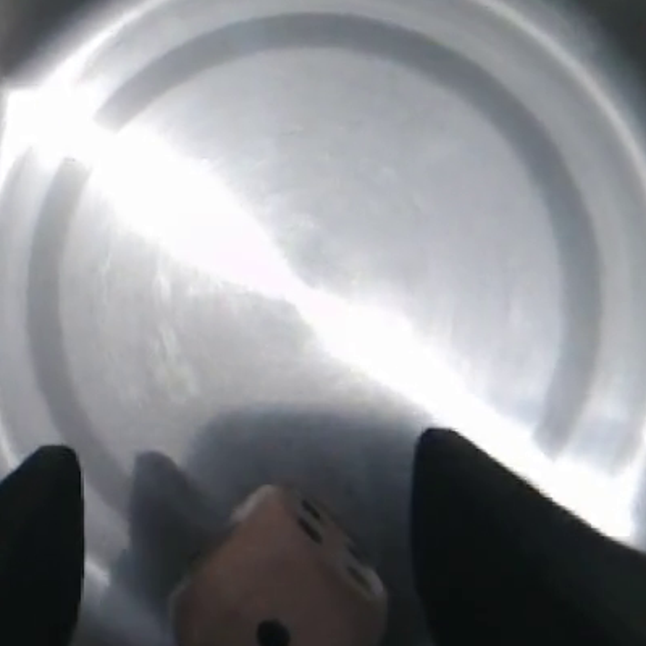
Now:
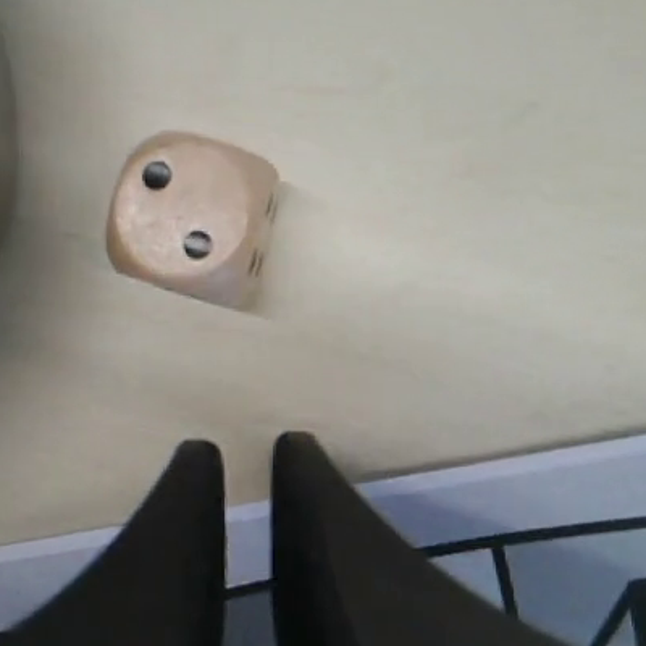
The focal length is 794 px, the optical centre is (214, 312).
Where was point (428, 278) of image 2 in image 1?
out of view
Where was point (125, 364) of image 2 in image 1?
out of view
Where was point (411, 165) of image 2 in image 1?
out of view
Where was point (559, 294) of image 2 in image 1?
out of view
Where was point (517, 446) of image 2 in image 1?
out of view
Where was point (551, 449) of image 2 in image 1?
out of view
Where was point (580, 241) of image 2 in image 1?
out of view
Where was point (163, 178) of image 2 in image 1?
out of view
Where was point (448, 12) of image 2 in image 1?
out of view
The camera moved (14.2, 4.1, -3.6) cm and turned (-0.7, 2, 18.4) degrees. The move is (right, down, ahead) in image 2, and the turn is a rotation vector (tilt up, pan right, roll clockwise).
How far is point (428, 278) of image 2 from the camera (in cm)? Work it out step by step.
In image 1: out of view, so can't triangulate
Estimated depth ~ 17.3 cm
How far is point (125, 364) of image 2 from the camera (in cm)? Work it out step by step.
In image 1: out of view, so can't triangulate
Estimated depth ~ 18.2 cm
